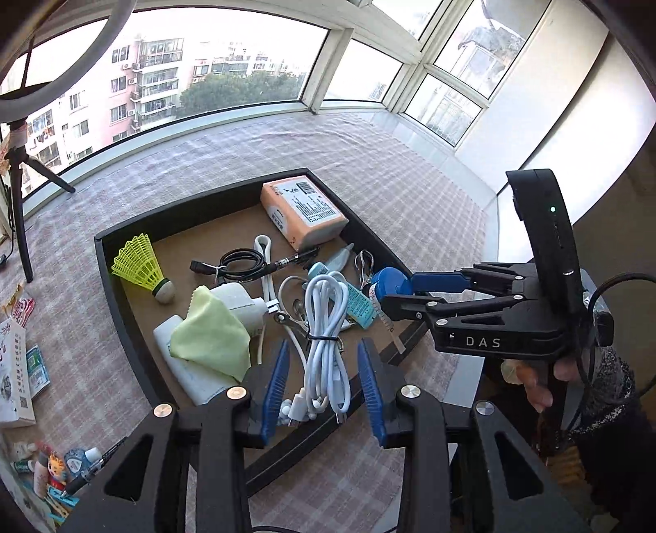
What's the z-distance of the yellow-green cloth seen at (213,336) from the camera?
19.9 centimeters
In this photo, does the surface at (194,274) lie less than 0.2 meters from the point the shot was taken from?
no
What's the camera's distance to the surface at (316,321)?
12.5 centimeters
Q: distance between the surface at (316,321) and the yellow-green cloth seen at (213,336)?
12.1 centimeters
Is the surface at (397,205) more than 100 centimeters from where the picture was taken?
no
